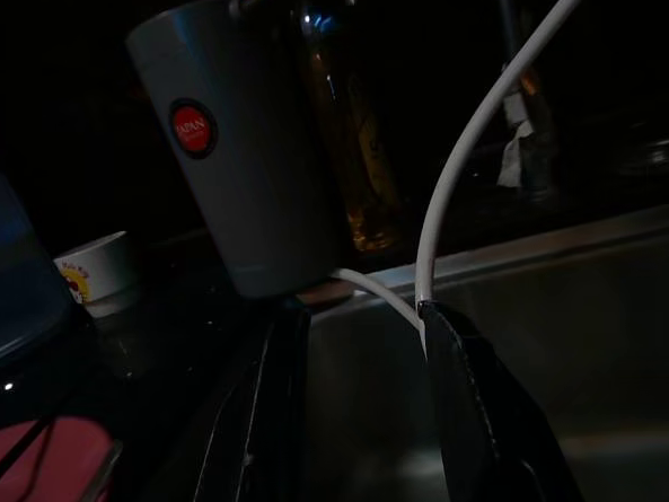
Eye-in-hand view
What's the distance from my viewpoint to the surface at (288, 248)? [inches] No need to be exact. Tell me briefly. The surface at (288, 248) sits 16 in from the camera.
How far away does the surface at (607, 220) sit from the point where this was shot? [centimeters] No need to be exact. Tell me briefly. The surface at (607, 220) has a depth from the camera of 38 cm.
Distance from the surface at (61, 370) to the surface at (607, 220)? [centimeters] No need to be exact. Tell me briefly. distance from the surface at (607, 220) to the surface at (61, 370) is roughly 48 cm
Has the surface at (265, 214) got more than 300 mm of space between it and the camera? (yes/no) yes
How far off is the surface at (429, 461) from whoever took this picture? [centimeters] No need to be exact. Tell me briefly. The surface at (429, 461) lies at roughly 42 cm from the camera.
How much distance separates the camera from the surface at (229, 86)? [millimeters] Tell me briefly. In camera coordinates, the surface at (229, 86) has a depth of 361 mm.
